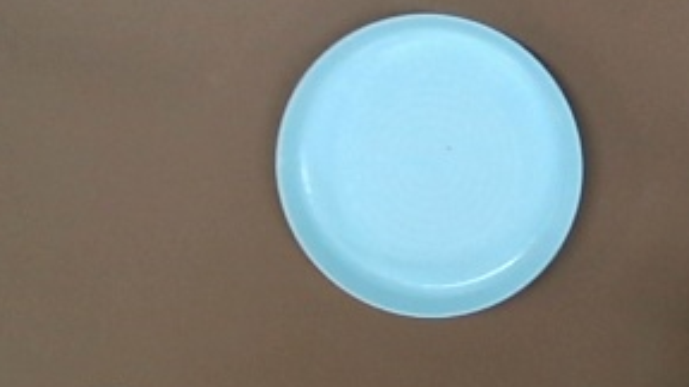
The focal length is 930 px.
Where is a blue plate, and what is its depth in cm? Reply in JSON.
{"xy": [427, 161], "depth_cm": 57.0}
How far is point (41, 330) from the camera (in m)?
0.610
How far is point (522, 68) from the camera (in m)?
0.554
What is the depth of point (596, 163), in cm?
56.9
